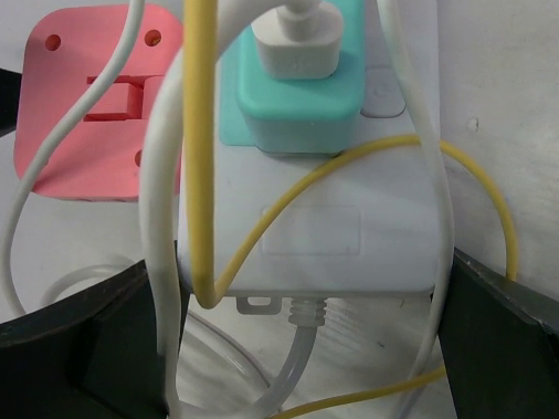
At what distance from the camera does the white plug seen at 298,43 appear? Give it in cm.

7 cm

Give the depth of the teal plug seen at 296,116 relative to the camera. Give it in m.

0.09 m

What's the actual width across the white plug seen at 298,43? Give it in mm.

15 mm

